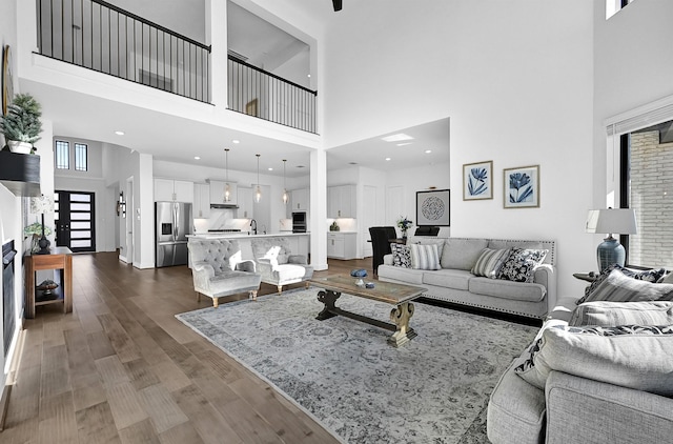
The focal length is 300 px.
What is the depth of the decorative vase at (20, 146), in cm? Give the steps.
Endpoints: (7, 144), (33, 147)
Actual size ≈ 17.7 cm
Size in pixels = sqrt((33 - 7)^2 + (147 - 144)^2) = 26 px
Distance from the camera = focal length * actual size / size in pixels = 300 * 17.7 / 26 = 204.2 cm
